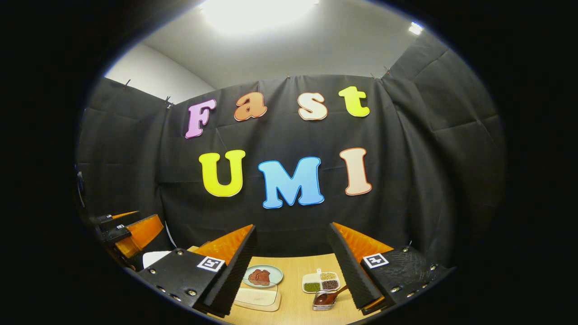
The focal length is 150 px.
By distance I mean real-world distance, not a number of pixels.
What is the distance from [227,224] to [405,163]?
120.1 cm

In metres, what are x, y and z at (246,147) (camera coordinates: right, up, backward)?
(-0.262, 0.118, -0.854)

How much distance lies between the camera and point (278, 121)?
877 mm

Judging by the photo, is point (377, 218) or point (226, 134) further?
point (226, 134)

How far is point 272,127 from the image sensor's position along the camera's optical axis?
873 mm

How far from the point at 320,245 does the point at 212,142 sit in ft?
3.37

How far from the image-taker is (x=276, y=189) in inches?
32.54

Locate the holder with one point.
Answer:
[323,303]

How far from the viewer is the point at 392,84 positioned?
739 mm

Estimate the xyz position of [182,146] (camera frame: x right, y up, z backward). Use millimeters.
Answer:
(-757, 147, -813)

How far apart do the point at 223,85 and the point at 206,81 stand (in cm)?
34.9

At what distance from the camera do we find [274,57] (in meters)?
1.40

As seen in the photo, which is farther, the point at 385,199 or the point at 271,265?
the point at 385,199

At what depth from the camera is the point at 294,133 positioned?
33.74 inches

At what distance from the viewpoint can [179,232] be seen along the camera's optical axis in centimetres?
70.0

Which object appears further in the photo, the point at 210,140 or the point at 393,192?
the point at 210,140

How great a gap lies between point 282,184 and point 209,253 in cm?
75.8

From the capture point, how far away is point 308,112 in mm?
868
